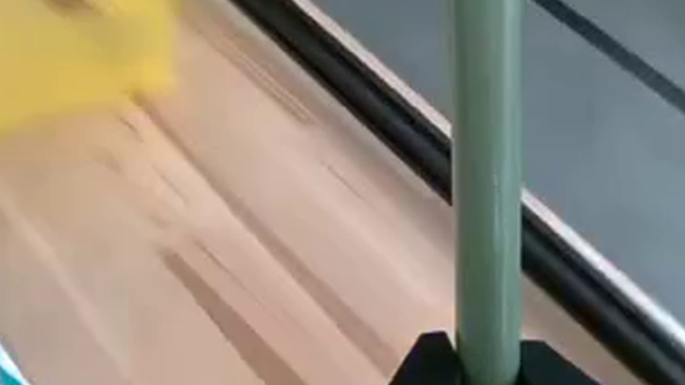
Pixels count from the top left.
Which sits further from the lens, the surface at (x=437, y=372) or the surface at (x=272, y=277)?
The surface at (x=272, y=277)
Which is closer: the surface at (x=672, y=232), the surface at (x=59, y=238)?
The surface at (x=59, y=238)
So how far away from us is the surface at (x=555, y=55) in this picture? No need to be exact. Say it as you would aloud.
One thousand eight hundred fifty-two millimetres
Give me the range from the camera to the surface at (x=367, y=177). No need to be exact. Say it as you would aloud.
Four hundred nine millimetres
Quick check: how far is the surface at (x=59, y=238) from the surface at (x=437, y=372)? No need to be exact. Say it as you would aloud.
Three hundred nineteen millimetres
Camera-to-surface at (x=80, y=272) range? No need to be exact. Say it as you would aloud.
Three hundred fifty-nine millimetres
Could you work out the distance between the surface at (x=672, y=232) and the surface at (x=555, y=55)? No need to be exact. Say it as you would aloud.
Five hundred seventy-eight millimetres
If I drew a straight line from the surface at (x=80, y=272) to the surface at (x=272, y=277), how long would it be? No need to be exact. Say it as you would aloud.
Eighty-nine millimetres
